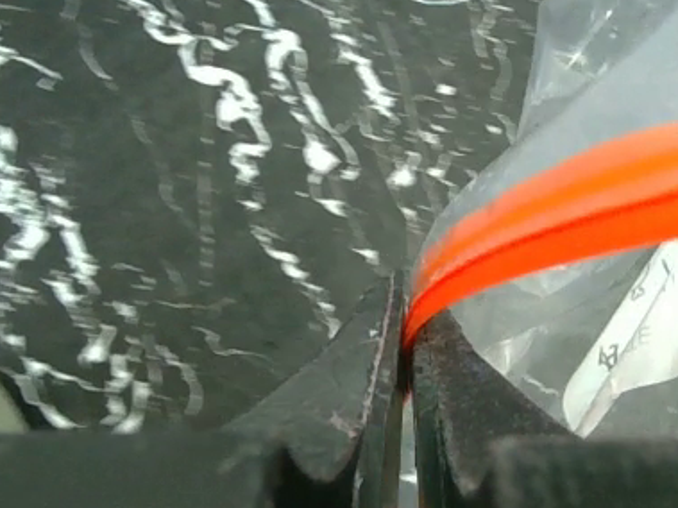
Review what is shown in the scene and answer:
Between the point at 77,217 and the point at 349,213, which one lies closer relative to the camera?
the point at 349,213

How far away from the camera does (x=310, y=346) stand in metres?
0.41

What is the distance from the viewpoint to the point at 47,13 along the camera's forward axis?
1.600 feet

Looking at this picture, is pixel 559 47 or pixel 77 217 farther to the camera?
pixel 77 217

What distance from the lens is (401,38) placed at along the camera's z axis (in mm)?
436

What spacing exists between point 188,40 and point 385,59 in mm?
120

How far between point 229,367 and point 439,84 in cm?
19.0

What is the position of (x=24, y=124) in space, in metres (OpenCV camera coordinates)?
(-0.184, -0.077, 0.472)

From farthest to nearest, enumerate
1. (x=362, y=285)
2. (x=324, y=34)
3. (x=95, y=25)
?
(x=95, y=25) > (x=324, y=34) > (x=362, y=285)

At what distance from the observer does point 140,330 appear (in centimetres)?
42.7

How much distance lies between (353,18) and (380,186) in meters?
0.10

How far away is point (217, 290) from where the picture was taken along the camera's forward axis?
423 mm

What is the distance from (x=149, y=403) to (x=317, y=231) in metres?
0.12

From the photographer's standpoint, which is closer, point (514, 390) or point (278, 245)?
point (514, 390)

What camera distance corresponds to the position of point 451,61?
1.400ft

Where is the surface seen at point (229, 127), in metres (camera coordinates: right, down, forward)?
(-0.061, -0.072, 0.444)

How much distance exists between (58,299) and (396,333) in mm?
352

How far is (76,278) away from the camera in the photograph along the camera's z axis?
0.44m

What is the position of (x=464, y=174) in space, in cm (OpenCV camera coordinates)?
(6.8, -4.3, 41.1)

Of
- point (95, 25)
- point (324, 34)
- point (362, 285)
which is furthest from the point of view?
point (95, 25)

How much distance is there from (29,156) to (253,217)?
0.468 ft

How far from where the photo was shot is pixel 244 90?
44.8 centimetres

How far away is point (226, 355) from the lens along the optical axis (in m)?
0.41
